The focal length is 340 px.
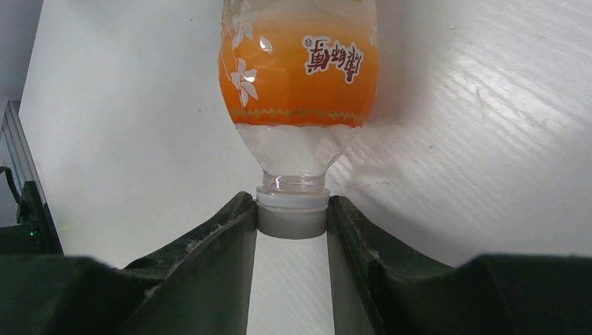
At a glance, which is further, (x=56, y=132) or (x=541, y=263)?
(x=56, y=132)

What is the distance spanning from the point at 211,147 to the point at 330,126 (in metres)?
0.140

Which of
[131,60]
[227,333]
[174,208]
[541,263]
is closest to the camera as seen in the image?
[541,263]

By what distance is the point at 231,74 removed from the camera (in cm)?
11.6

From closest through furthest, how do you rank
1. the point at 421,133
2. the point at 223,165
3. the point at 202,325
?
the point at 202,325 < the point at 421,133 < the point at 223,165

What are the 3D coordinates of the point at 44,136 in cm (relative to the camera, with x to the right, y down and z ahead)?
(-35.9, -4.5, 48.0)

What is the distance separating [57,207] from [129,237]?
0.204m

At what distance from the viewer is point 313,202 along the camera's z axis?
0.418ft

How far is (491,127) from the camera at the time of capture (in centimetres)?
12.9

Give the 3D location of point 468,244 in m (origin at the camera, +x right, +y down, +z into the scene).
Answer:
(0.069, 0.031, 0.135)

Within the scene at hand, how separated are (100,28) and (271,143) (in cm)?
34.1

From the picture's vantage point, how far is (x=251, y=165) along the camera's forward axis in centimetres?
21.2

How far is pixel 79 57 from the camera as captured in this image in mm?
397

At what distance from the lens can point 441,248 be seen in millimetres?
141

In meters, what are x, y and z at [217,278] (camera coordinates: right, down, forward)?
(-0.018, 0.025, 0.077)

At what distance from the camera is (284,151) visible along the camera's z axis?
4.79 inches

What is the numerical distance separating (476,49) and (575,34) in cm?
3.1

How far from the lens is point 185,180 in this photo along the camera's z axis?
258 mm

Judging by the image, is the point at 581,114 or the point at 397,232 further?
the point at 397,232

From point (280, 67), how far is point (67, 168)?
422 mm

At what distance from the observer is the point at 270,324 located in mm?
203

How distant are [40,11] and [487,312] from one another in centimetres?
69.5

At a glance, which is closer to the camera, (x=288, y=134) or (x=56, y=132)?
(x=288, y=134)
